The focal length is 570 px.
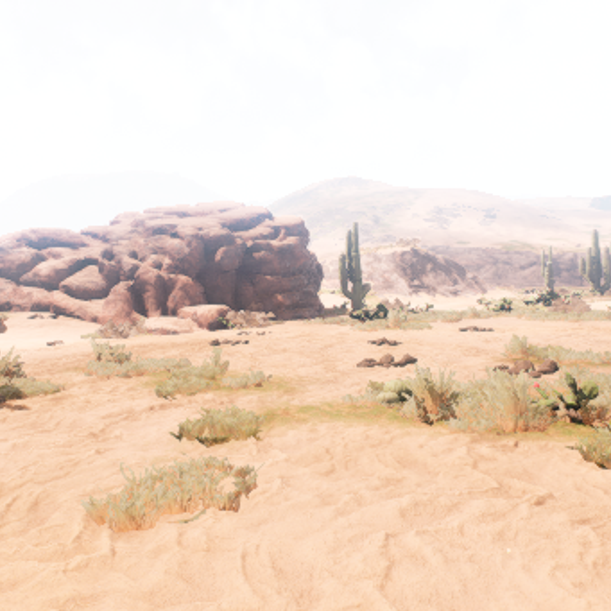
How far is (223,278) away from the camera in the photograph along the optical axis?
1818 cm

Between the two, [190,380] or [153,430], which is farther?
[190,380]

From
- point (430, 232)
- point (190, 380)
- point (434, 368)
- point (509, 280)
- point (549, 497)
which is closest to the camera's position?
point (549, 497)

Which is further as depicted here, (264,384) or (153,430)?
(264,384)

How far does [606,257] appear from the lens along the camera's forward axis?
33.5 m

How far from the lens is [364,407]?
493cm

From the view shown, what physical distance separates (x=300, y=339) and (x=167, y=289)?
7534mm

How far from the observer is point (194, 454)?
12.0 ft

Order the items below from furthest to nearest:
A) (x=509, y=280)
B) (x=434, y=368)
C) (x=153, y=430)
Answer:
(x=509, y=280) → (x=434, y=368) → (x=153, y=430)

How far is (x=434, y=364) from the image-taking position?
7238mm

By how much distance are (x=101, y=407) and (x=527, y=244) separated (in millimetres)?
62701

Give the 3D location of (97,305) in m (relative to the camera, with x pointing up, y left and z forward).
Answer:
(0.00, 6.56, 17.53)

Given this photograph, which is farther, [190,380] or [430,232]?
[430,232]

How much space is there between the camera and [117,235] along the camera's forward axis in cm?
2011

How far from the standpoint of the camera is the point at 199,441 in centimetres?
386

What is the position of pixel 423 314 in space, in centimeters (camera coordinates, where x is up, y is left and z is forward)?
(-24, -338, 1703)

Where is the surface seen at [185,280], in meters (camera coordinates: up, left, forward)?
(0.77, 3.72, 17.33)

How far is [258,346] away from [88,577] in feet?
26.7

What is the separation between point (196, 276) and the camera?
58.7 feet

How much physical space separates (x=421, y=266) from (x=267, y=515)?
32.2 m

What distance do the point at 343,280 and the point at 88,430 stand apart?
18.2 meters

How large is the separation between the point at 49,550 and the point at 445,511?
170 cm

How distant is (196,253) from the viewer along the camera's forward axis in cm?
1757
